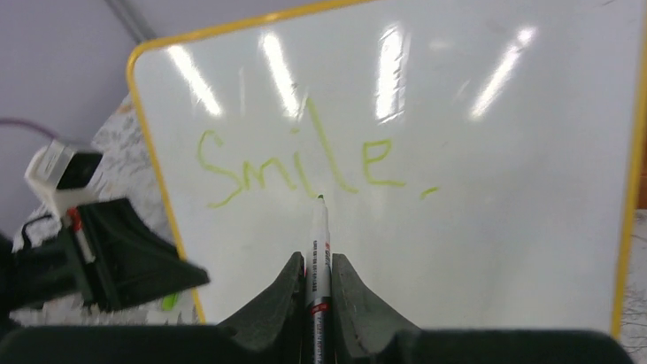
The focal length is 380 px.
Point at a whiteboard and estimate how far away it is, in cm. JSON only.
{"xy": [444, 112], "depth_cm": 24.5}
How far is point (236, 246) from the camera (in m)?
0.333
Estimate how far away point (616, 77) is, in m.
0.214
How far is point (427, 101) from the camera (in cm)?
24.5
